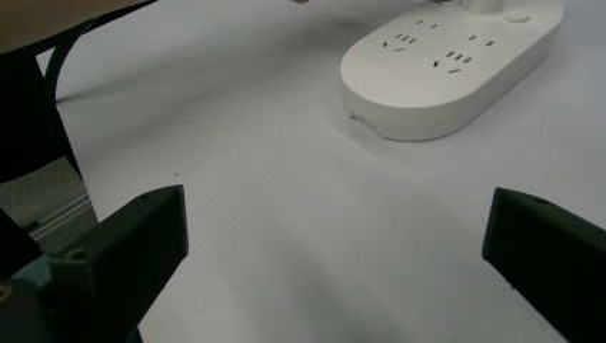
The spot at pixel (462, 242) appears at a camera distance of 15.9 cm.
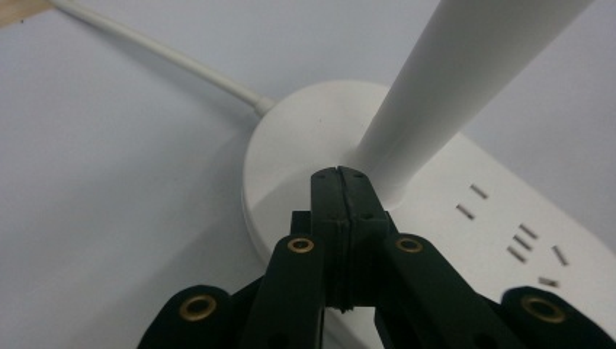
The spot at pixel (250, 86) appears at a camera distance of 17.3 cm.
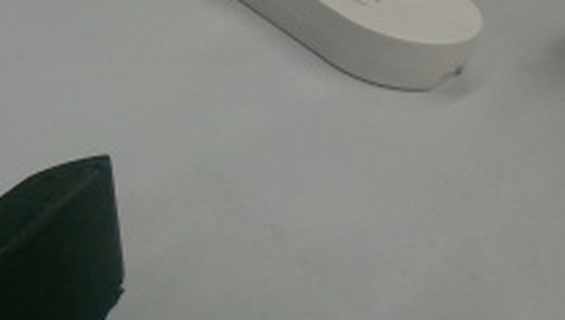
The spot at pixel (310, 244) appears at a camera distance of 20.9 cm.
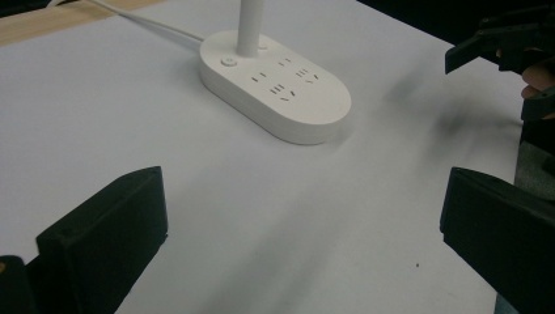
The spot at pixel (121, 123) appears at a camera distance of 26.0 cm.
